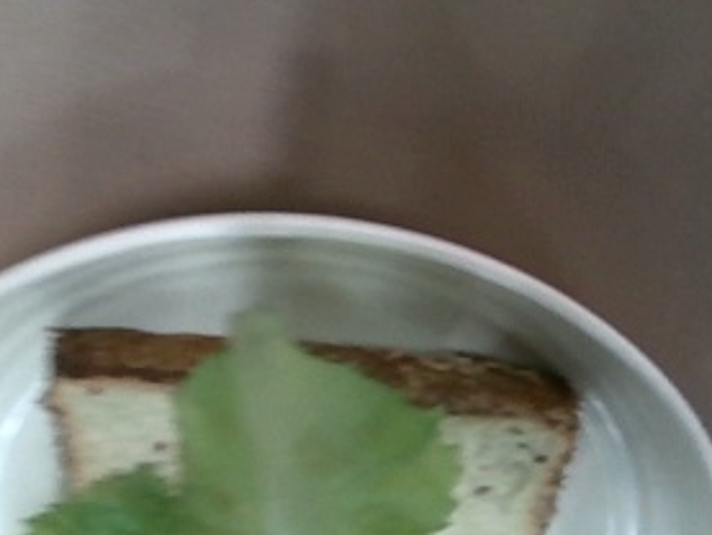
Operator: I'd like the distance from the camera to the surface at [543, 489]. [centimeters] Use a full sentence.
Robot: Looking through the camera, the surface at [543, 489] is about 20.9cm away.
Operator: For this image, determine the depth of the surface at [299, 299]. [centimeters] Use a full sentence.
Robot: Looking through the camera, the surface at [299, 299] is about 19.0cm away.
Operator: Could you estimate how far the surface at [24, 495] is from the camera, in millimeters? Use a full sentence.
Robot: The estimated depth of the surface at [24, 495] from the camera is 214mm.
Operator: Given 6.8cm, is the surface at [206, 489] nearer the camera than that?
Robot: No.
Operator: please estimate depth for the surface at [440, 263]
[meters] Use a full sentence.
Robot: The range from the camera to the surface at [440, 263] is 0.181m.
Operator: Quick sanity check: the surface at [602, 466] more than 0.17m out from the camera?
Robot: Yes.
